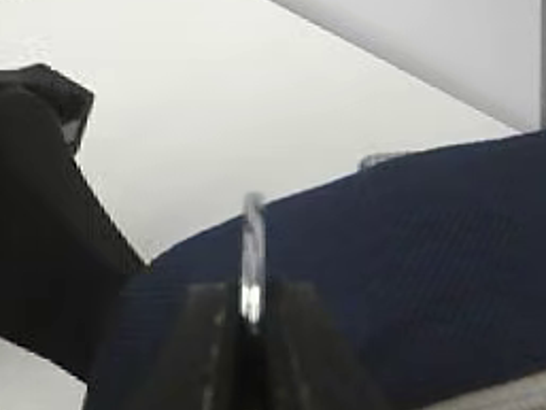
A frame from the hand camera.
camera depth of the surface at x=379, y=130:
0.584 m
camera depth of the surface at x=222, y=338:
0.102 m
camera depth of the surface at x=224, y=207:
0.560 m
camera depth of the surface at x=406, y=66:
0.629 m
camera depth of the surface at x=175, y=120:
0.623 m
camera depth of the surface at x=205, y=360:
0.097 m
